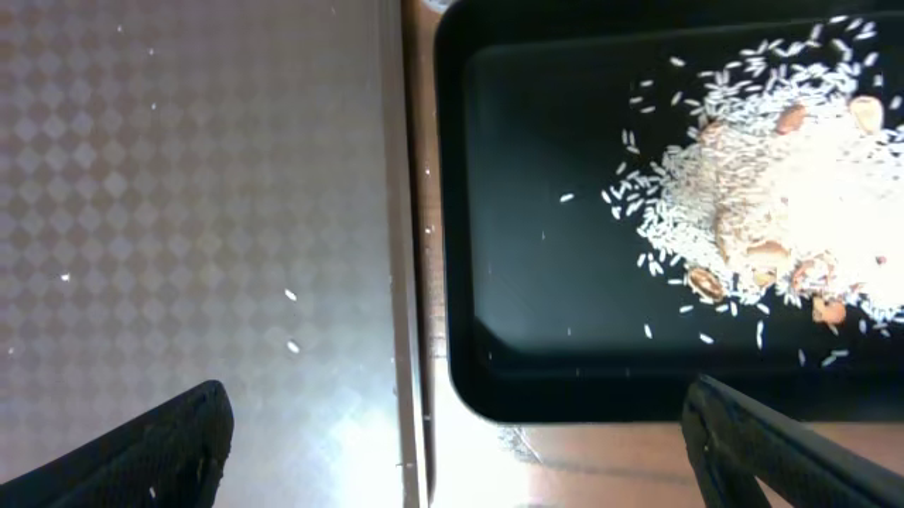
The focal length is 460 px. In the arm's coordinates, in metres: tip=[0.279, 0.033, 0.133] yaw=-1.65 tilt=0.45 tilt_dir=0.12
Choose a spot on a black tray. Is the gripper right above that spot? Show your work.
Black tray: pixel (537, 212)
Spot straight below the gripper: (475, 323)
Offset right in the image ≈ 0.031 m
Offset up in the image ≈ 0.057 m
Image right, in the arm's axes = (cos(yaw), sin(yaw)) = (cos(-1.65), sin(-1.65)) = (-0.079, -0.997)
Image up, in the arm's axes = (-sin(yaw), cos(yaw)) = (0.997, -0.079)
Move = offset right · image right + offset up · image up = 0.031 · (-0.079, -0.997) + 0.057 · (0.997, -0.079) = (0.054, -0.035) m
New position = tip + move = (0.279, 0.033) + (0.054, -0.035) = (0.333, -0.002) m
Length of the move = √(0.054² + (-0.035)²) = 0.064 m
Lined up (within 0.02 m)? 0.064 ≥ 0.02, so no
